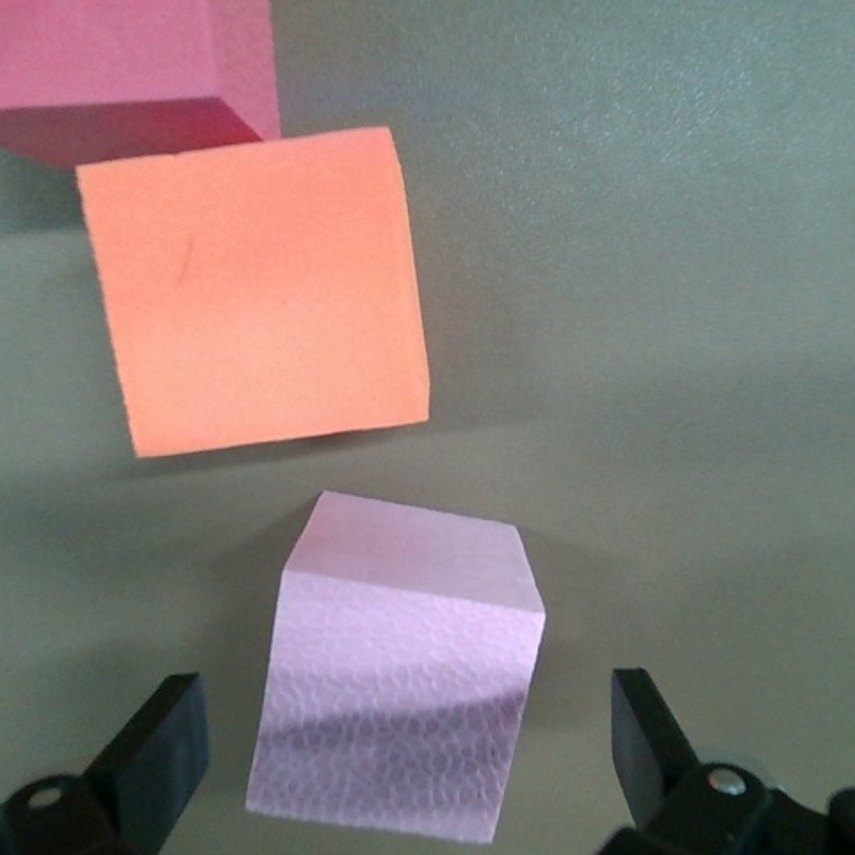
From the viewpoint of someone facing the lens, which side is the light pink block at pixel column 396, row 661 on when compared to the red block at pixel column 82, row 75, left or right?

left

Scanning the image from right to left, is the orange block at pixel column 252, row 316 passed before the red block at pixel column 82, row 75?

yes

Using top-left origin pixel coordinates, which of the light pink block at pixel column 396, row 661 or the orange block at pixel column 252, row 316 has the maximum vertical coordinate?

the light pink block

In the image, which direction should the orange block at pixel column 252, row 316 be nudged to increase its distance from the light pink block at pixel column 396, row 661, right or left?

left

